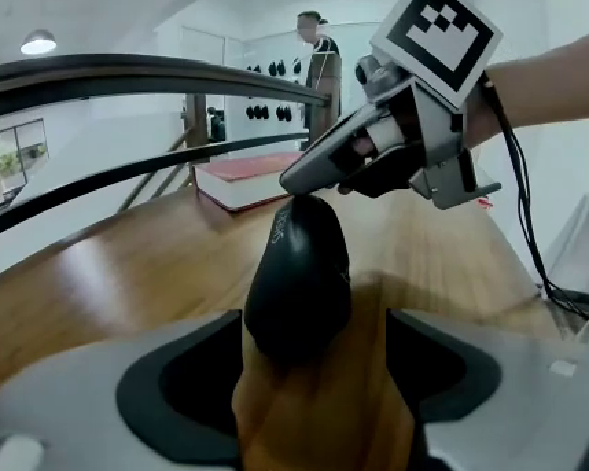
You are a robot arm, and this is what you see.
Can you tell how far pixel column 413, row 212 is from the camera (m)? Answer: Approximately 0.315 meters.
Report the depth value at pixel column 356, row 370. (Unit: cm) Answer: Approximately 11.8 centimeters.
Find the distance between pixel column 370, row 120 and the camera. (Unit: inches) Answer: Approximately 4.6 inches.
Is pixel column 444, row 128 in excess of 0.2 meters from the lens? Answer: No.
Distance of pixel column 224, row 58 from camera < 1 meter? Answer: No.
